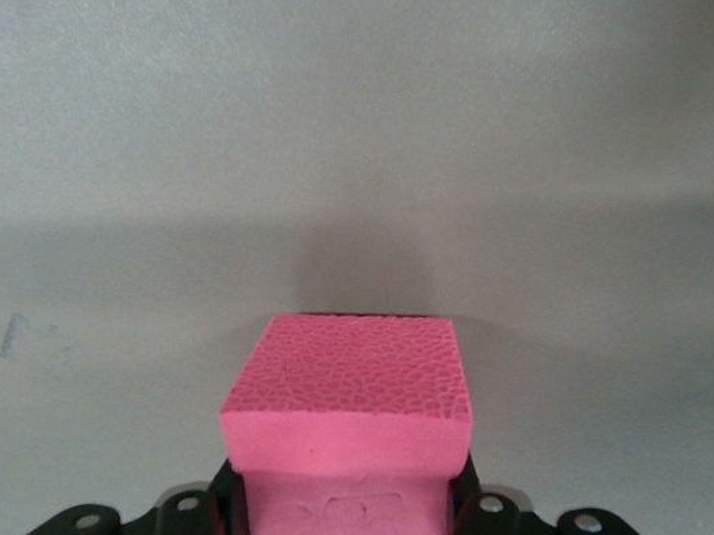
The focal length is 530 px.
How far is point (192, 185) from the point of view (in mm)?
179

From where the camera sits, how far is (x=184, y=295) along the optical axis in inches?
7.42

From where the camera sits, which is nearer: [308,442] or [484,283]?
[308,442]

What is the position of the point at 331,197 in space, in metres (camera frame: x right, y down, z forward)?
(-0.008, -0.023, 0.176)

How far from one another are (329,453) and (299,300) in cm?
6.8

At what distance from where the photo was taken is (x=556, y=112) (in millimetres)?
162

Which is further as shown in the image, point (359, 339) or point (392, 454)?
point (359, 339)

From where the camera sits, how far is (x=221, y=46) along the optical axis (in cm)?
16.7

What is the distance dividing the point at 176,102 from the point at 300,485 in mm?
124

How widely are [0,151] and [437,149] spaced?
146 mm

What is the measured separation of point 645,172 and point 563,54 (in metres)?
0.046

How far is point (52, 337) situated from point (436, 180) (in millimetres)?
151

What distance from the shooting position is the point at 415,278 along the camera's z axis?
0.180 m

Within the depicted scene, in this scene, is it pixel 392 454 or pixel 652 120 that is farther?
pixel 652 120

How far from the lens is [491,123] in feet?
0.541

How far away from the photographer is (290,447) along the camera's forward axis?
0.128 m

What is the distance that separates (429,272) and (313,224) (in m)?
0.043

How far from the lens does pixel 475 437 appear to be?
0.193 metres

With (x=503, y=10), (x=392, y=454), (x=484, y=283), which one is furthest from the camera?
(x=484, y=283)

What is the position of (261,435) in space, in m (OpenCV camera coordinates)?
(-0.023, 0.041, 0.127)

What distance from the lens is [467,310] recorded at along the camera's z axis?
181 millimetres

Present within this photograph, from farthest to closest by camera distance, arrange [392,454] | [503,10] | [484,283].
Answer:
[484,283]
[503,10]
[392,454]

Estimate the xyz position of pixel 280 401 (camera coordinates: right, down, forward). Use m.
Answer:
(-0.019, 0.033, 0.128)
